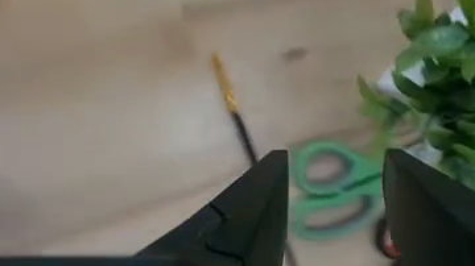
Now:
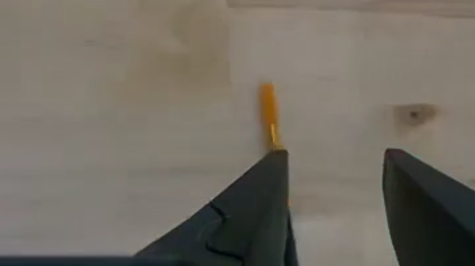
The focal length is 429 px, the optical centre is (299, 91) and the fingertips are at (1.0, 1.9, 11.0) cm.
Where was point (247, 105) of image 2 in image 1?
[203, 65]
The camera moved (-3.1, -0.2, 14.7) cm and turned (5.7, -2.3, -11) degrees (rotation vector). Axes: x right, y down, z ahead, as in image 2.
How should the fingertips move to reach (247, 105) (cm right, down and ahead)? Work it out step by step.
Same point in image 1: (203, 65)
Lens distortion: small, but the point shifts too little to triangulate reliably
Estimated depth ~ 13.7 cm
Right of the camera = (x - centre x) * depth / focal length = (247 - 299) * 13.7 / 429 = -1.7 cm
Down from the camera = (y - centre y) * depth / focal length = (105 - 91) * 13.7 / 429 = 0.4 cm
From the fingertips = (right, down, depth) - fingertips = (-1.7, 0.4, 13.7) - (1.0, 1.9, 11.0) = (-2.7, -1.5, 2.7) cm
Between the fingers? no
